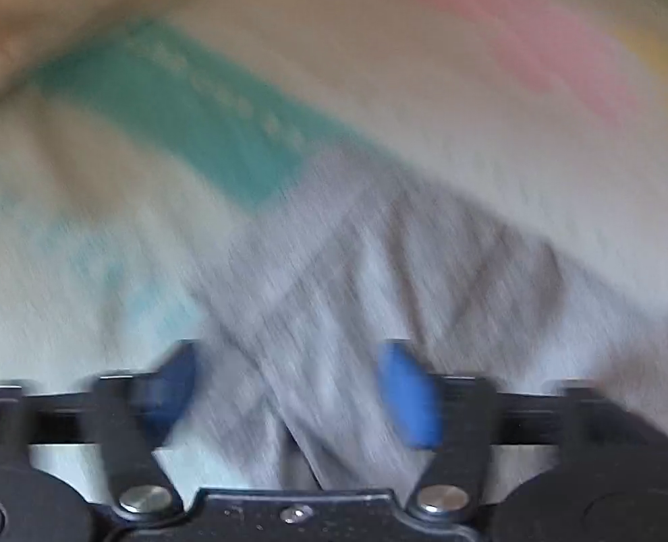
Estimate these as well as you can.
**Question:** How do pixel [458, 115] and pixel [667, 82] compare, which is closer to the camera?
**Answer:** Pixel [458, 115]

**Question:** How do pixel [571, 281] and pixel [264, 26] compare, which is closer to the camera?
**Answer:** Pixel [571, 281]

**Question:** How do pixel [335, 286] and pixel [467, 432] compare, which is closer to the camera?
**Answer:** Pixel [467, 432]

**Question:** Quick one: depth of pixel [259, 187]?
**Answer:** Approx. 24.8 cm

